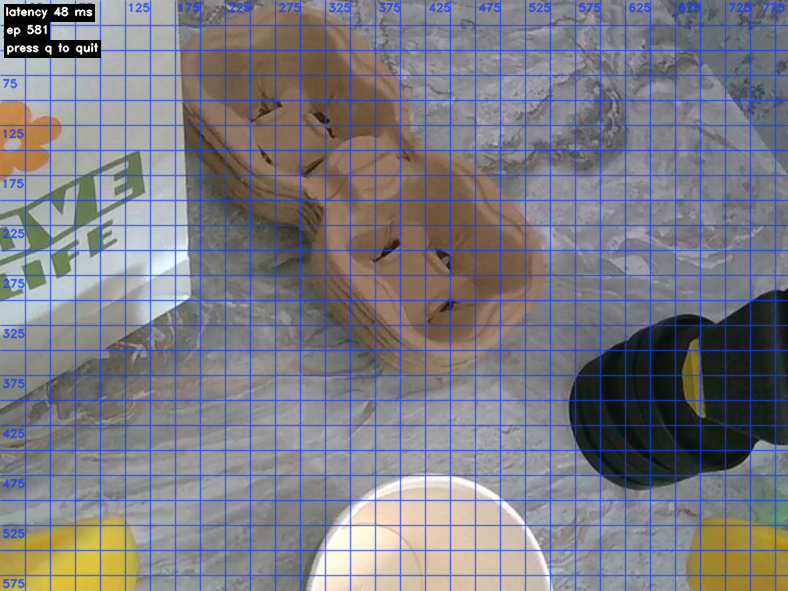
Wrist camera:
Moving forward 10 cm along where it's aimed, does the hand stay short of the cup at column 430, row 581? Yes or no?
yes

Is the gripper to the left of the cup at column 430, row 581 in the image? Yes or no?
yes

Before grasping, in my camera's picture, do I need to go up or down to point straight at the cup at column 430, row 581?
down

